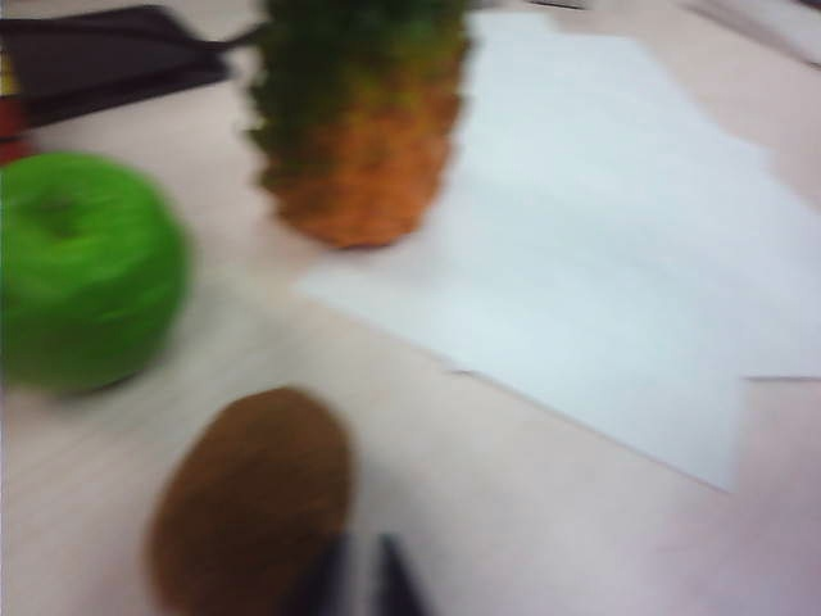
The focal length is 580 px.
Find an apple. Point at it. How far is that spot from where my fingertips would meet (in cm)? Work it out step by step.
Where the fingertips would meet: pixel (364, 542), depth ≈ 9.5 cm
Apple: pixel (95, 249), depth ≈ 18.1 cm
Forward = object depth - fingertip depth = 18.1 - 9.5 = 8.6 cm
Right of the fingertips ≈ -9.1 cm
Down from the fingertips ≈ -5.6 cm
Straight-line distance = sqrt(forward^2 + right^2 + down^2) = sqrt(8.6^2 + (-9.1)^2 + (-5.6)^2) = 13.7 cm
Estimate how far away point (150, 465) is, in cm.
20.5
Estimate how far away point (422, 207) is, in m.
0.280
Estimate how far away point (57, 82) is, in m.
0.327
